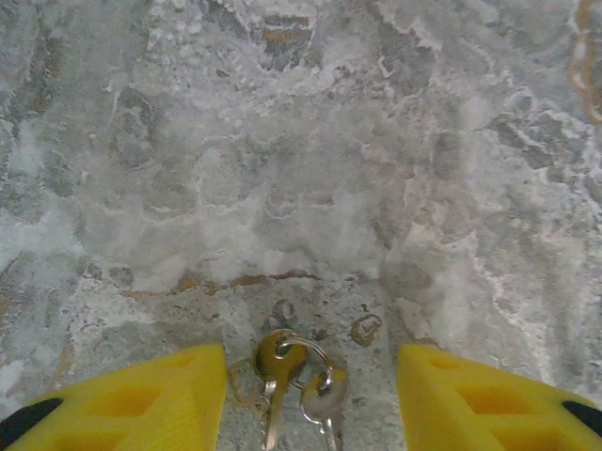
**Question:** Is the silver key @ (325, 399) more than 7 inches from where the picture was taken? Answer yes or no.
**Answer:** No.

**Question:** From the camera, how far is the brass-coloured key @ (272, 363), in inches?
**Answer:** Approximately 3.7 inches.

**Question:** How much distance separates the camera from the point at (578, 290), in inches?
**Answer:** Approximately 3.7 inches.

